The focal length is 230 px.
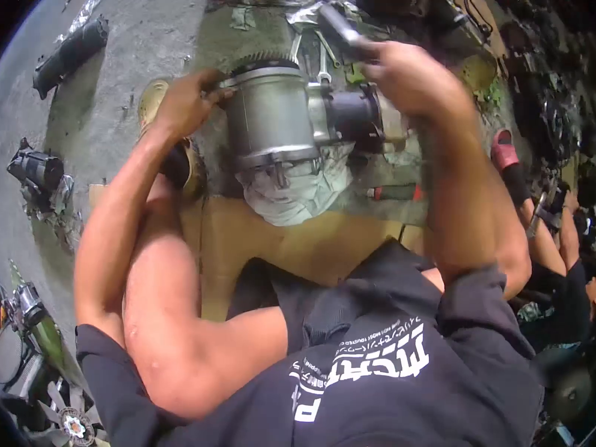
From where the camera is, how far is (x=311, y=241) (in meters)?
0.527

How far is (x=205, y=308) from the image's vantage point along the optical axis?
0.541 meters

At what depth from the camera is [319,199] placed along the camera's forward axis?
0.452 meters

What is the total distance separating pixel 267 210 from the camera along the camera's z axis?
0.488 metres

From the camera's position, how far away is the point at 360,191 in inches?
19.95

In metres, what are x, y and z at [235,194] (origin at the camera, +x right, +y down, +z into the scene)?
(-0.138, -0.063, 0.490)

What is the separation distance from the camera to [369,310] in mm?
316

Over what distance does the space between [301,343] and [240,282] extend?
17.1 centimetres

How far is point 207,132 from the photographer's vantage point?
45.3 centimetres

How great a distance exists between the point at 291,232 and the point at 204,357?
1.177 ft

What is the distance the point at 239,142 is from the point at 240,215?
0.663ft

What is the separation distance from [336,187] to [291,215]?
4.55 inches

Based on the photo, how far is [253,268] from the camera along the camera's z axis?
45.7cm

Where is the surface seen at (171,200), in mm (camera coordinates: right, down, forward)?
(-205, -37, 330)

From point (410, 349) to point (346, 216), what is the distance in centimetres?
34.6

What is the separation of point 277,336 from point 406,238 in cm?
40.2

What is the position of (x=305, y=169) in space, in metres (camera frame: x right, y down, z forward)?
(0.014, -0.103, 0.430)

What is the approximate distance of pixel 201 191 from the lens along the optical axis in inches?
18.72
